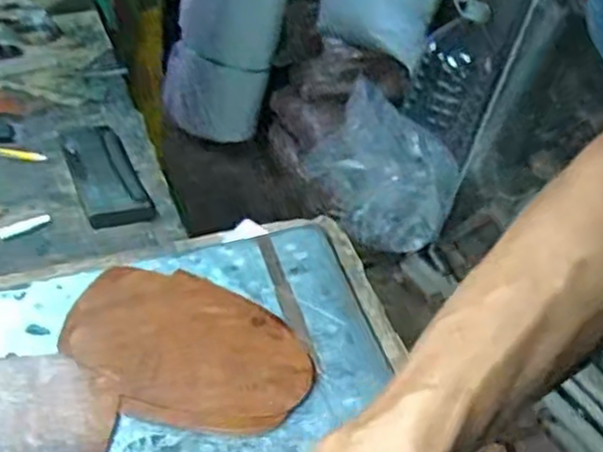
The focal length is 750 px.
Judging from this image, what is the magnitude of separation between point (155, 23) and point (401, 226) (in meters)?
0.801

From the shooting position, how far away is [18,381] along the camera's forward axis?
1.561ft

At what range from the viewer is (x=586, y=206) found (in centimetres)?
35.5

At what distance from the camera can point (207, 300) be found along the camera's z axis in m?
0.524

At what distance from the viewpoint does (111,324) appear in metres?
0.507

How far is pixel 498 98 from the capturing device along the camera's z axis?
5.683ft

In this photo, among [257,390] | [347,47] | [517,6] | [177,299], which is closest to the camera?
[257,390]

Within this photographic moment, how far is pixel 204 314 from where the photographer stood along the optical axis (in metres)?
0.513

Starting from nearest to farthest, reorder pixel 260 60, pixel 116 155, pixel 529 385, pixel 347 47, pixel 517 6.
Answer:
pixel 529 385, pixel 116 155, pixel 517 6, pixel 347 47, pixel 260 60

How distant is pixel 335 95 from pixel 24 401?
1.698 meters

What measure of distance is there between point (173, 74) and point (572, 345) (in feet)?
6.195

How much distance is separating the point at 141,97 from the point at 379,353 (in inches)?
64.88

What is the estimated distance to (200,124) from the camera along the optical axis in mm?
2224

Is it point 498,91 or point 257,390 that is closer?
point 257,390

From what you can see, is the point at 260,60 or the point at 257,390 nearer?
the point at 257,390

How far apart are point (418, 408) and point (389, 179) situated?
149.6 centimetres

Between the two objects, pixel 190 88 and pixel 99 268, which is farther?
pixel 190 88

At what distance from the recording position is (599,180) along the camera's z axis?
35.7cm

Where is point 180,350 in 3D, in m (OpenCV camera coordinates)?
(-0.078, 0.081, 0.489)

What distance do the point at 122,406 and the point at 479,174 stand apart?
149.9 cm

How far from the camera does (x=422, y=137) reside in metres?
1.775

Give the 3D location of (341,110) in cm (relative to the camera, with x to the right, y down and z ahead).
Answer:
(10.8, -31.3, 202.7)

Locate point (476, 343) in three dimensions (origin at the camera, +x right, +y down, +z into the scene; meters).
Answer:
(0.077, 0.052, 0.328)
